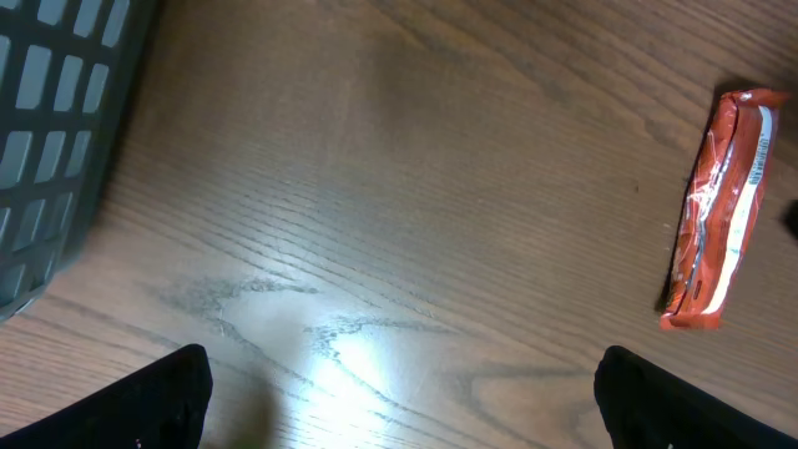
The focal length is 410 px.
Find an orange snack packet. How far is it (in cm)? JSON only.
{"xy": [727, 182], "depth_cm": 28.4}
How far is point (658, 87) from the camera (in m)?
0.281
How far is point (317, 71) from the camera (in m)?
0.265
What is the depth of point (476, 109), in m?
0.276
